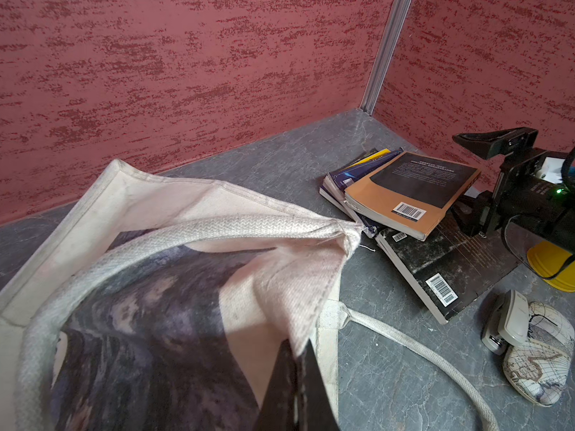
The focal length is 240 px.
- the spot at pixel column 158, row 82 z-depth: 16.8 inches.
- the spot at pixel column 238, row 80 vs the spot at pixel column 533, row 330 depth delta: 6.1 inches.
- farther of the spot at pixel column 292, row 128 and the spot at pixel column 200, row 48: The spot at pixel column 292, row 128.
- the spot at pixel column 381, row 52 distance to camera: 27.8 inches.
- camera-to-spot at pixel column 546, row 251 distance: 17.4 inches.
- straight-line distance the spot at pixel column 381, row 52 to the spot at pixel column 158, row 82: 24.5 inches.
